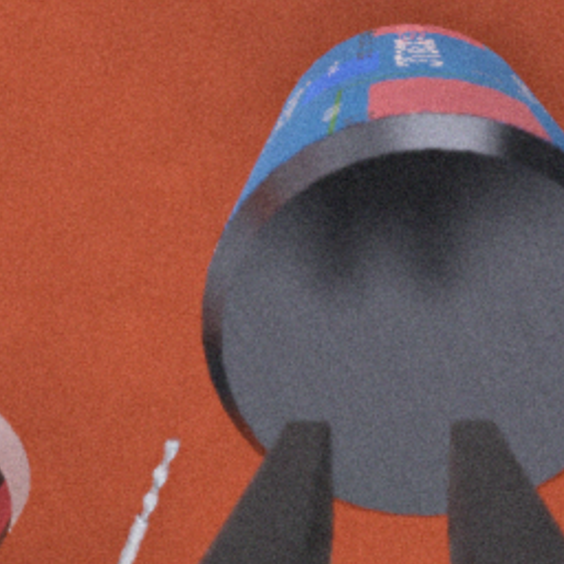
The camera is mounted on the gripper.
Question: At what distance from the camera does the surface at 36,239 appear? No need to be exact.
Answer: about 25 centimeters

Question: At what distance from the camera does the can at 426,274 appear? No need to be exact.
Answer: about 13 centimeters

Question: At what distance from the camera does the surface at 521,40 appear? No need to be exact.
Answer: about 21 centimeters

Question: At what distance from the camera does the surface at 20,342 appear? No need to be exact.
Answer: about 27 centimeters

Question: At what distance from the camera does the surface at 428,309 appear? No need to be exact.
Answer: about 13 centimeters

Question: At what distance from the camera does the surface at 20,153 appear? No need to be exact.
Answer: about 24 centimeters

Question: More than 6 centimeters between the camera and the surface at 386,437? Answer yes or no.
Answer: yes

Question: How distant is the surface at 521,40 from the surface at 428,309? No need to be exact.
Answer: about 12 centimeters

